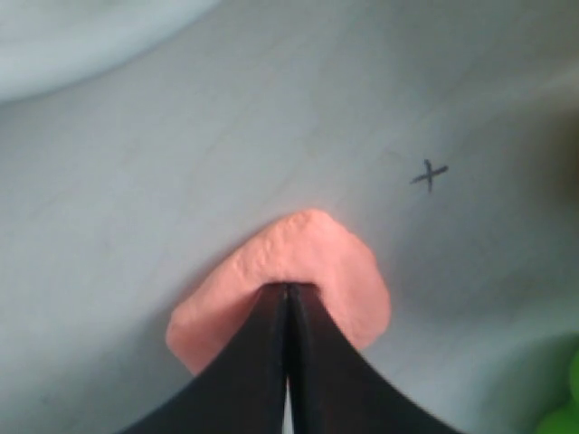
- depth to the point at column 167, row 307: 11 cm.
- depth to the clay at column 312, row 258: 10 cm.
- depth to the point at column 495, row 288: 11 cm.
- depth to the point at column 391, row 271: 11 cm.
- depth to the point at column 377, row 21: 9 cm.
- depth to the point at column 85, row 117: 9 cm.
